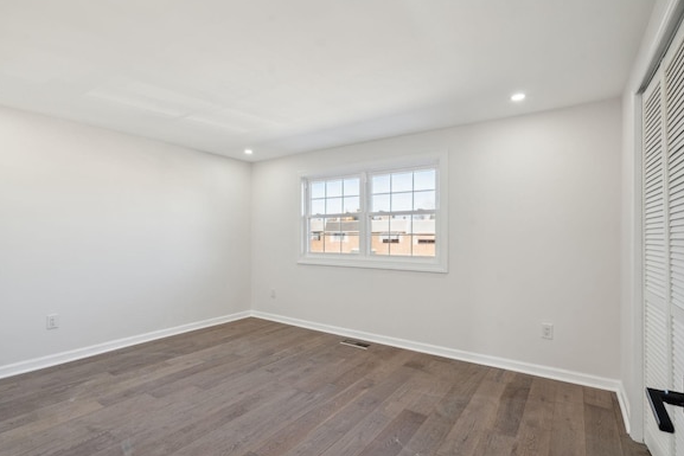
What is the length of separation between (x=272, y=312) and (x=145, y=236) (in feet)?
6.65

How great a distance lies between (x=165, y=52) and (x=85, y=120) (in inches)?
73.3

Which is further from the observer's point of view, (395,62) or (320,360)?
(320,360)

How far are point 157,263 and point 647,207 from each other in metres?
4.57

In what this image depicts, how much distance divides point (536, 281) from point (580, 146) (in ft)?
4.06

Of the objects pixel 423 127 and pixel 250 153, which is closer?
pixel 423 127

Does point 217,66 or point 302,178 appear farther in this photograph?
point 302,178

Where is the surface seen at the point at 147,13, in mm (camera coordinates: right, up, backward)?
(-1034, 1137, -1813)

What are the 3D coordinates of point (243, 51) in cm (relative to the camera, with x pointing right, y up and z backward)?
(-63, 112, -218)

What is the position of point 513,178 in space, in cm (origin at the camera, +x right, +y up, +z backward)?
(163, 47, -327)

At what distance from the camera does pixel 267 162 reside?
16.9ft

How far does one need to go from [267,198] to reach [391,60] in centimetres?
325

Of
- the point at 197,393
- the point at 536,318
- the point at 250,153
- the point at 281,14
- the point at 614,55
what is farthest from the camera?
the point at 250,153

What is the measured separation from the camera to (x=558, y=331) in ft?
9.96

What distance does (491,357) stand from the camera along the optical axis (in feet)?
10.9

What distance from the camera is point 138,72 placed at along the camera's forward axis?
2.44m

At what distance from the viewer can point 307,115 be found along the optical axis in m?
3.33

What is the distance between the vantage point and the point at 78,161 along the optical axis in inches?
136

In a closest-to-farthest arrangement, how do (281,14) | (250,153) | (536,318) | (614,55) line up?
1. (281,14)
2. (614,55)
3. (536,318)
4. (250,153)

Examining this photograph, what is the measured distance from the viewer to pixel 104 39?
2.04 meters

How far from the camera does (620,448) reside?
2028 millimetres

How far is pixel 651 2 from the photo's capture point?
1.74m

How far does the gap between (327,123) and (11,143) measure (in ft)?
9.58
